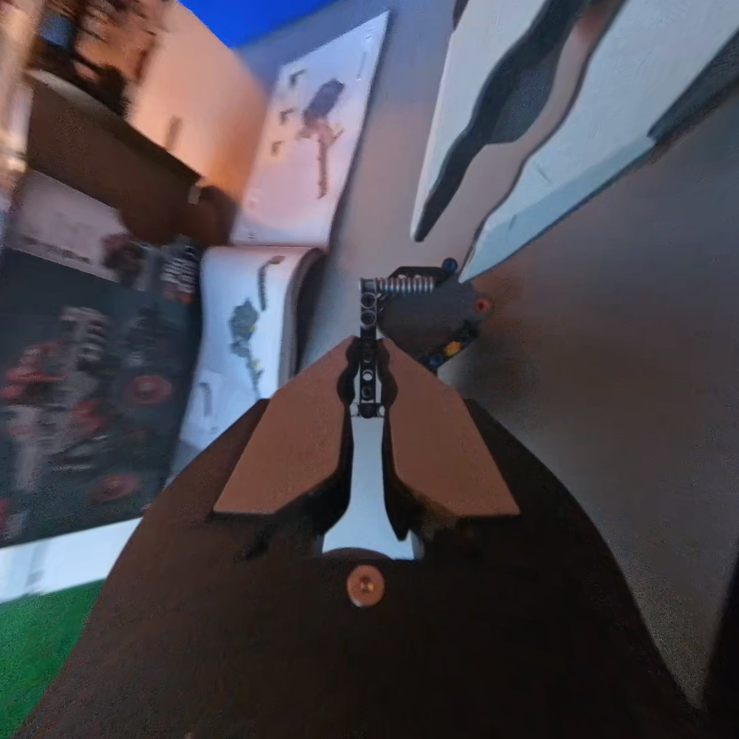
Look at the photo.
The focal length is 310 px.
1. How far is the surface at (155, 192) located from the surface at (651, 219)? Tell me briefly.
Roughly 39.1 centimeters.
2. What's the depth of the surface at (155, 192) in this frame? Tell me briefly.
Estimated at 30.5 centimeters.
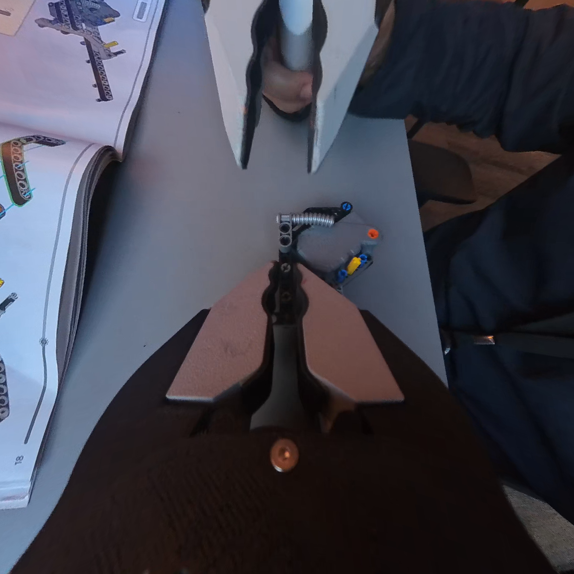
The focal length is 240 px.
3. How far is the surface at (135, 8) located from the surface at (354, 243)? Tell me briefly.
Roughly 27.8 centimeters.
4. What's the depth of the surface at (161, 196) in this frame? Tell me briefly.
Estimated at 16.3 centimeters.
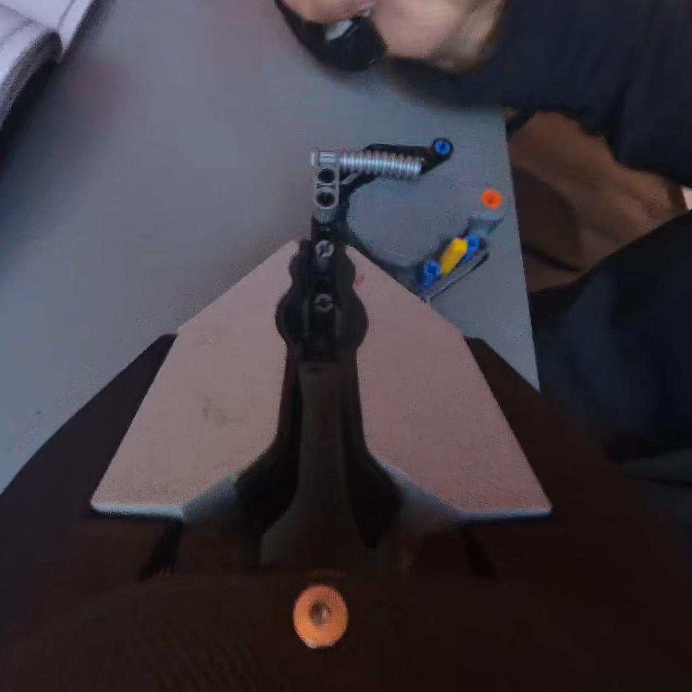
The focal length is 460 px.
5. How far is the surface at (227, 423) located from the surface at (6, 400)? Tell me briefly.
Roughly 8.2 centimeters.
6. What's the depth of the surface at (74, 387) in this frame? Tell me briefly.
Estimated at 13.0 centimeters.
